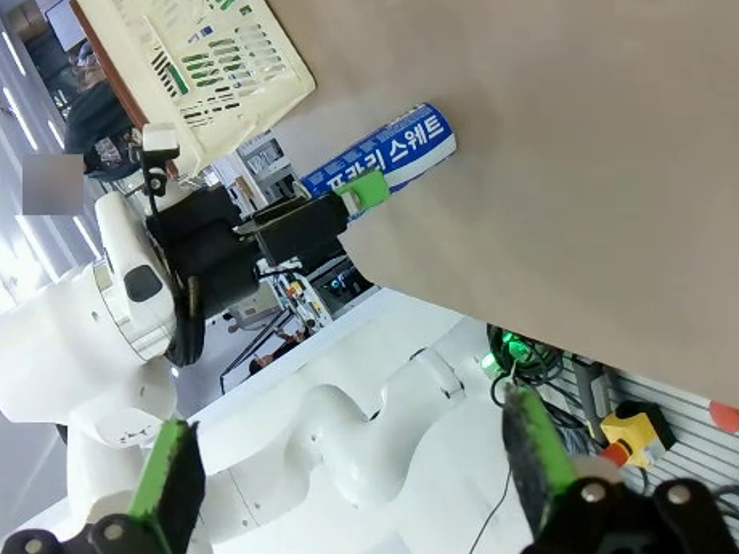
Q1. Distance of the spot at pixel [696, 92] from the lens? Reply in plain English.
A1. 9.2 inches or so.

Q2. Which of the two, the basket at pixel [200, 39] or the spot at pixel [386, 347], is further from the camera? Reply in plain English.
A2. The spot at pixel [386, 347] is the more distant one.

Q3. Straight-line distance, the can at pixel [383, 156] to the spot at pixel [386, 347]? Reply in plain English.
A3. 64.4 inches or so.

